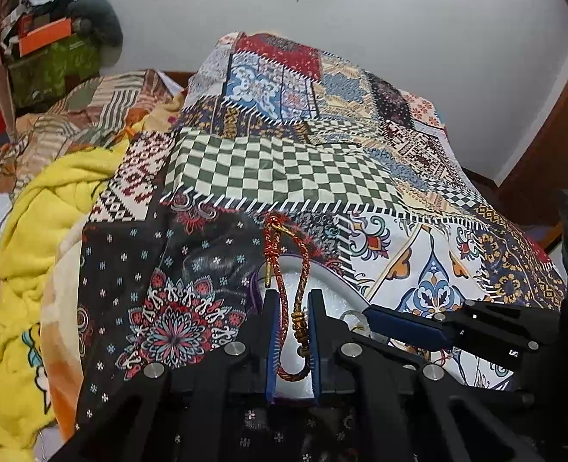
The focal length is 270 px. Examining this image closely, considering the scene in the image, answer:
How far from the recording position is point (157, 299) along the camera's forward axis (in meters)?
0.17

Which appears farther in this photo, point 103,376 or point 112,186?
point 112,186

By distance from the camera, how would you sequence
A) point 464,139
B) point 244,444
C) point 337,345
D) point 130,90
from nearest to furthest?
point 337,345 < point 244,444 < point 130,90 < point 464,139

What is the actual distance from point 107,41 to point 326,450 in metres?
1.76

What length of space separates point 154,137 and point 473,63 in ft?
5.94

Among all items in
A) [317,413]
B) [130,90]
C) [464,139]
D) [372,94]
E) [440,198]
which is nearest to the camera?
[317,413]

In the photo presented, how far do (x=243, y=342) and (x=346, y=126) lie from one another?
1.717 ft

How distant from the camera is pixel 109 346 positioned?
146mm

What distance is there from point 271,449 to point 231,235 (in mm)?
163

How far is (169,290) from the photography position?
173mm

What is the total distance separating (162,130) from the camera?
0.41 metres

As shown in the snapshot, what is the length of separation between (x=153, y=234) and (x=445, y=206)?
13.78 inches

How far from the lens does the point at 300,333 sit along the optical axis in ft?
0.40

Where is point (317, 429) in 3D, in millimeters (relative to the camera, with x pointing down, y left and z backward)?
(123, -19, -130)

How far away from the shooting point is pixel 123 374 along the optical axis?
0.432 ft

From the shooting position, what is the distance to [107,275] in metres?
0.18

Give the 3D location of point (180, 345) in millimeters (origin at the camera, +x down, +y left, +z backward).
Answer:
(74, 68, -154)

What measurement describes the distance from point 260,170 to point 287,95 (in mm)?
363

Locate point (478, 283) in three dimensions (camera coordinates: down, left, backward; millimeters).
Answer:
(64, -237, -256)

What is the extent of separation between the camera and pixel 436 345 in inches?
4.71

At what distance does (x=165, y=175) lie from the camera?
244 millimetres

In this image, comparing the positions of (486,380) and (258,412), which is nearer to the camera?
(258,412)
